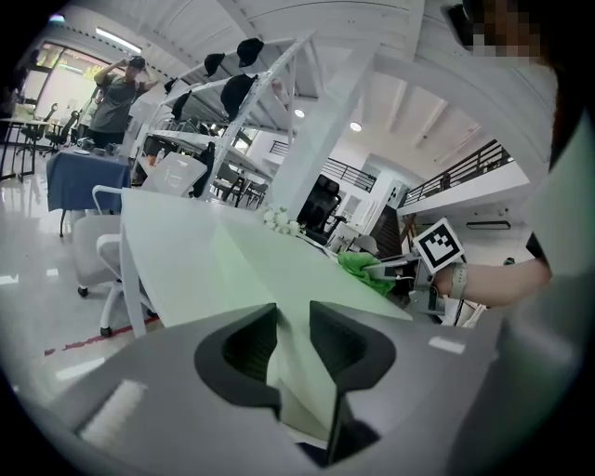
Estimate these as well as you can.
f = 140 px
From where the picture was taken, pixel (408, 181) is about 5.09 metres away.
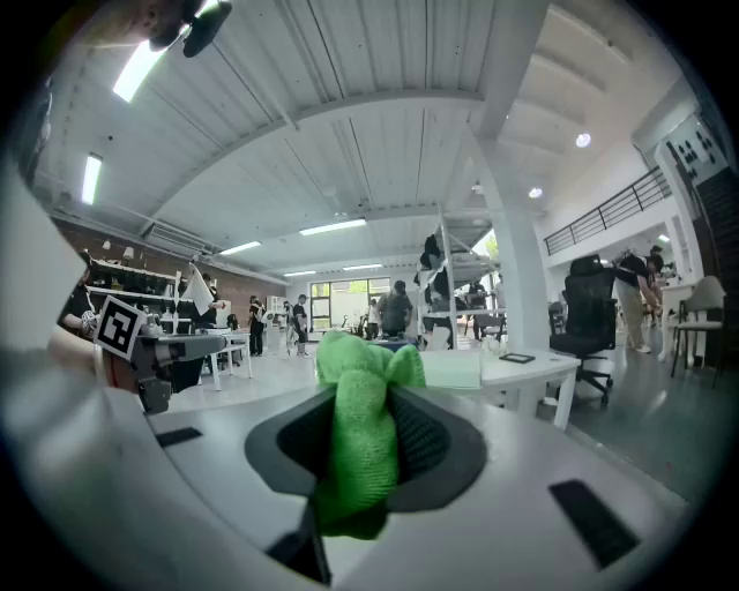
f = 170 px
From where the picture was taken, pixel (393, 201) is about 2.72 metres away.
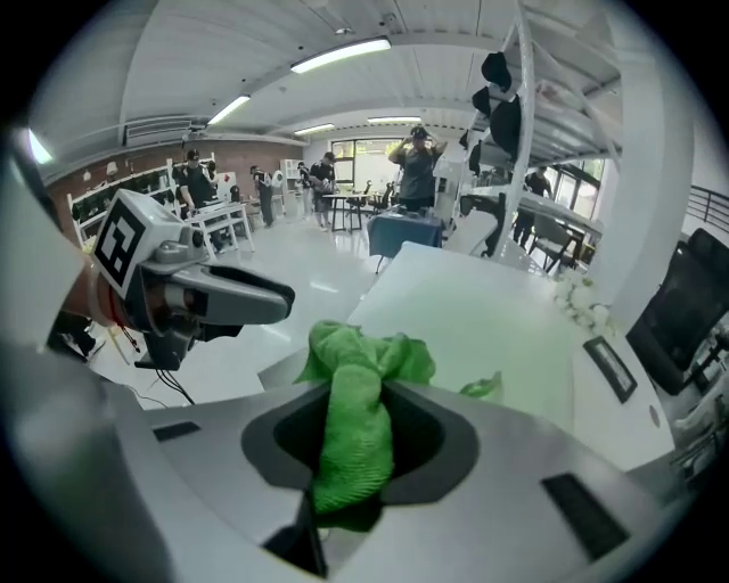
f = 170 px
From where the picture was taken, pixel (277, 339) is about 1.25 metres away.
